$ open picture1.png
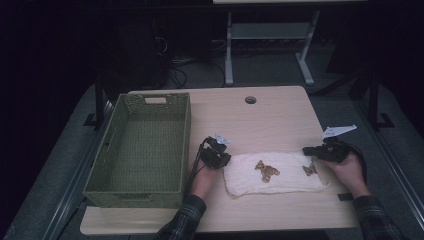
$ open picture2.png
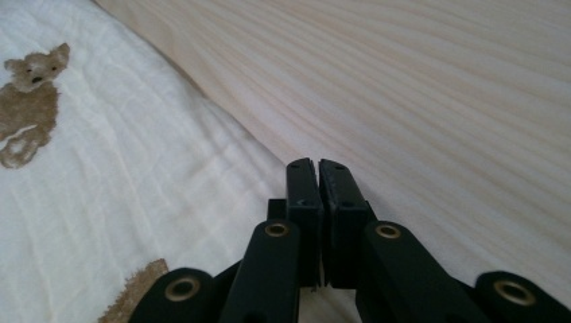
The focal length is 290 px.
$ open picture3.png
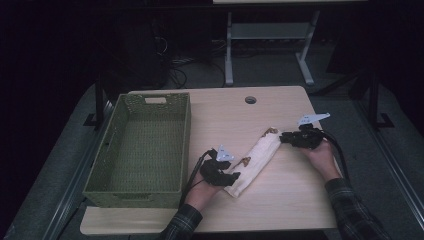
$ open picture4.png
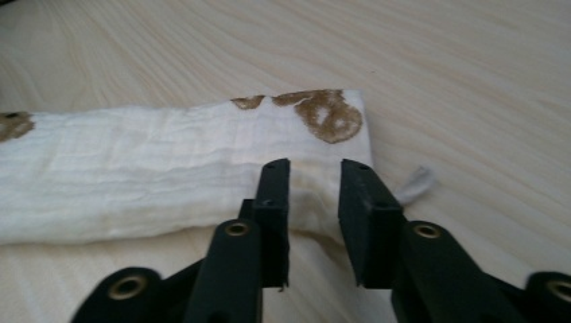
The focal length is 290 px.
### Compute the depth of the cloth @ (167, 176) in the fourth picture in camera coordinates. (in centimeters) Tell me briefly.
The depth is 11.5 cm.

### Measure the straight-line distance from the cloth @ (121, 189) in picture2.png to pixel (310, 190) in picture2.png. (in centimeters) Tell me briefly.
Somewhere around 9.0 cm.

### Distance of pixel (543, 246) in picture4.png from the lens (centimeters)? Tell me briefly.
11.4 cm from the camera.

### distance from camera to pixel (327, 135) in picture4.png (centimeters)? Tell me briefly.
The depth is 11.9 cm.

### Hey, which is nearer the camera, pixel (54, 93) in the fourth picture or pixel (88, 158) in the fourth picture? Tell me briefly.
Should be pixel (88, 158) in the fourth picture.

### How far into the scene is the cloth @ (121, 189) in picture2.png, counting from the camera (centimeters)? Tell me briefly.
12.7 cm.

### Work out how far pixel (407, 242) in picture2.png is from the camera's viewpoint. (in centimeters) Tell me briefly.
6.5 cm or so.

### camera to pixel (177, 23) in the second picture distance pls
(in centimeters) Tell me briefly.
I'd estimate 17.8 cm.

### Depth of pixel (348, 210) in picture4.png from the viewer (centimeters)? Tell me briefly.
Depth: 8.5 cm.

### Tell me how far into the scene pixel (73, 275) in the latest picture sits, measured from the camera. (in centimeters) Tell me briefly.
Pixel (73, 275) in the latest picture sits about 12.2 cm away.

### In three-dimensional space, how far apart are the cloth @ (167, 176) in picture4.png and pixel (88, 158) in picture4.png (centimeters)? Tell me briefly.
I'd say 4.0 cm.

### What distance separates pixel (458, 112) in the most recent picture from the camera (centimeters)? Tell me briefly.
The camera is 15.4 cm from pixel (458, 112) in the most recent picture.

